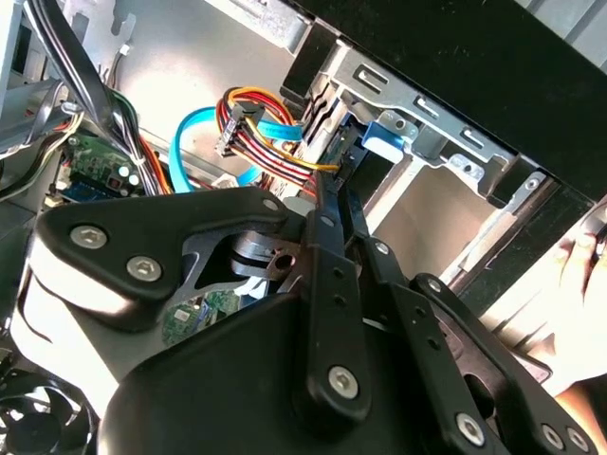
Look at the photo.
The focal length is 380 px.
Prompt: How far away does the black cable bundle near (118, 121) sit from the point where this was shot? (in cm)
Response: It's 22.3 cm away.

